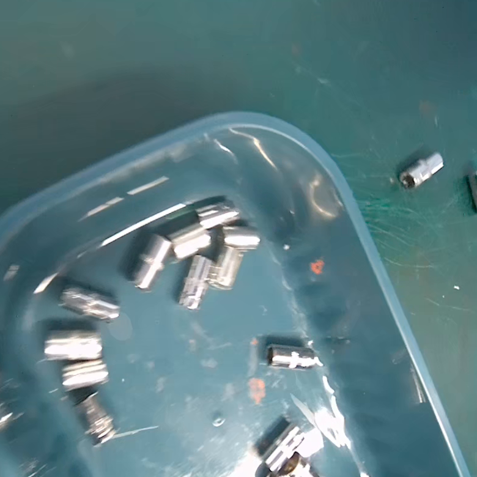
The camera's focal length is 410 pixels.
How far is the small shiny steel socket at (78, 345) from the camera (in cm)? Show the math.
Actual span ≈ 2.6 cm
Edges: (44, 345), (101, 345)
Span in the image = 101 − 44 = 57 px
Depth = focal length × actual span / span in the image = 410 × 2.6 / 57 = 18.7 cm
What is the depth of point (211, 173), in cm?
19.8
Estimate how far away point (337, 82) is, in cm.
24.2
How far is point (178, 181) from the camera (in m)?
0.195
